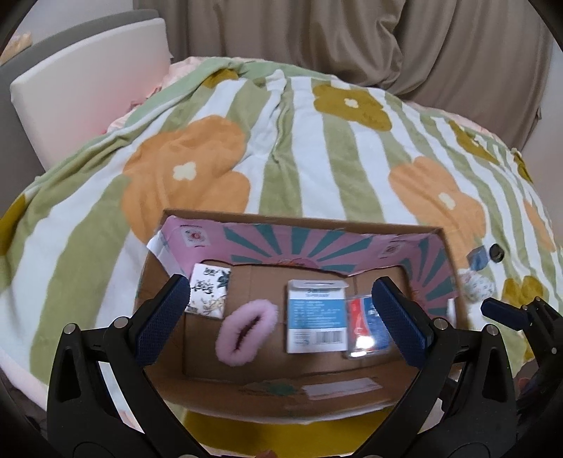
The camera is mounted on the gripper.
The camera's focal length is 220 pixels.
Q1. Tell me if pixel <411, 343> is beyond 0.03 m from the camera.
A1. yes

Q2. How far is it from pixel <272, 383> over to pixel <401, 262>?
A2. 0.224 m

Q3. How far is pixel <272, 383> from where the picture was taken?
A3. 0.165 m

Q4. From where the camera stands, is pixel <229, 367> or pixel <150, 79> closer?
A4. pixel <229, 367>

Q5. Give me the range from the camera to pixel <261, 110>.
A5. 0.430 m

